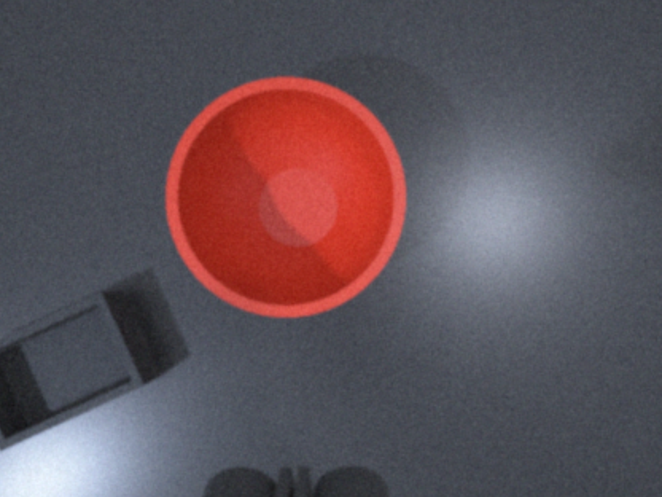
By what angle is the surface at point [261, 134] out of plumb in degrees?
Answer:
about 39 deg
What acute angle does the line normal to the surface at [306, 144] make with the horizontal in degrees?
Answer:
about 48 deg
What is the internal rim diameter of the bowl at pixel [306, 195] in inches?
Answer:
about 3.5 inches
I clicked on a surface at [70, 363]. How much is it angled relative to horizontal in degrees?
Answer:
about 0 deg
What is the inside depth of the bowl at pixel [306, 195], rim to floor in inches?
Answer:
about 1.6 inches
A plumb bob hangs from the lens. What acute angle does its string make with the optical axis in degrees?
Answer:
about 4 deg
